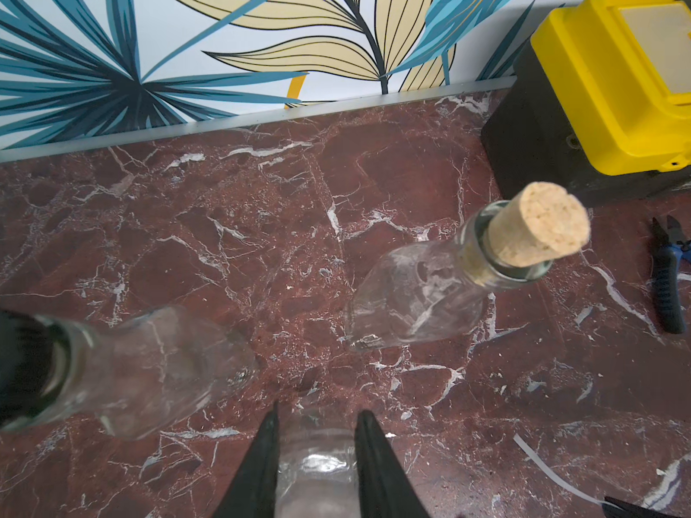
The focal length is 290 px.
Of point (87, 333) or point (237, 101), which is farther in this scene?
point (237, 101)

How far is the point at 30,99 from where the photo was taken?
323 mm

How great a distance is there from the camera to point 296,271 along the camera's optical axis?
360 millimetres

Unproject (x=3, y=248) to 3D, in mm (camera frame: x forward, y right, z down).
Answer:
(315, -418, -12)

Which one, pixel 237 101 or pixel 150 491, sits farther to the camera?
pixel 237 101

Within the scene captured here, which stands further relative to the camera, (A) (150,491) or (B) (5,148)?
(B) (5,148)

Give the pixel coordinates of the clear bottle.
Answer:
(318, 470)

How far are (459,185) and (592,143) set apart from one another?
0.155m

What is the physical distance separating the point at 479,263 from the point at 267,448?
0.091 metres

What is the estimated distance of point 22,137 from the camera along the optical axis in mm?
361

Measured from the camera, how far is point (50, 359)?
71 millimetres

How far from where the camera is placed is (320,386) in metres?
0.326

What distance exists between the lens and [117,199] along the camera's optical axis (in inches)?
13.90

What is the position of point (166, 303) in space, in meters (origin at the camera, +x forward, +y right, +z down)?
(0.326, -0.214, 0.050)

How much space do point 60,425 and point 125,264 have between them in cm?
16.8

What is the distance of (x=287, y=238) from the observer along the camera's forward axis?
0.372m

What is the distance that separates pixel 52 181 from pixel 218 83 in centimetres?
25.2

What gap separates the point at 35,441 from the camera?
268 millimetres
